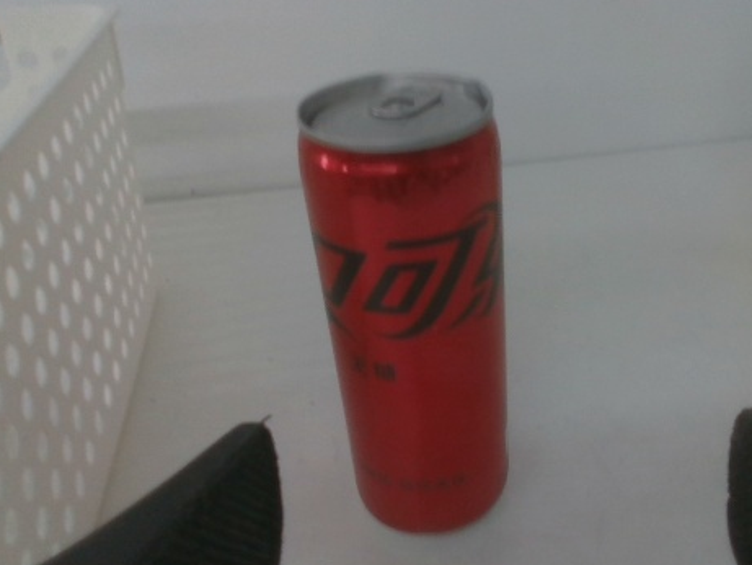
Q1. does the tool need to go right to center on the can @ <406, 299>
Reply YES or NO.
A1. NO

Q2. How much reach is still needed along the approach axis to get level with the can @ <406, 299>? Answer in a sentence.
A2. The approach-axis offset between the TCP and the can @ <406, 299> is 7.7 cm.

